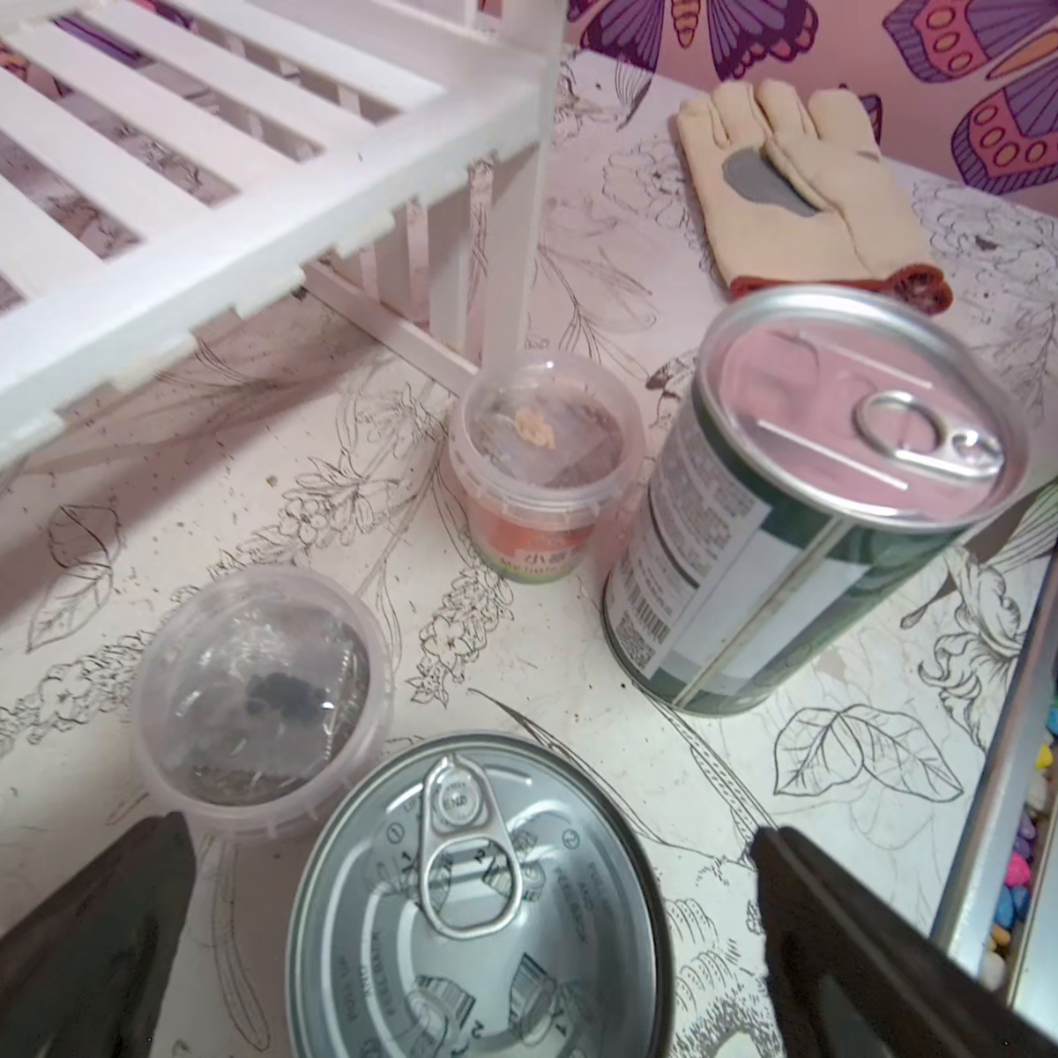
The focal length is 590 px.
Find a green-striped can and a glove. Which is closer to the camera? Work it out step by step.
Green-striped can: pixel (847, 438), depth: about 13.9 cm
Glove: pixel (807, 207), depth: about 39.6 cm
Compare the depths: 13.9 < 39.6
Answer: green-striped can
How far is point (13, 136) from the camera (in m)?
0.175
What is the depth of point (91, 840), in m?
0.196
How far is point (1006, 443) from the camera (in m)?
0.138
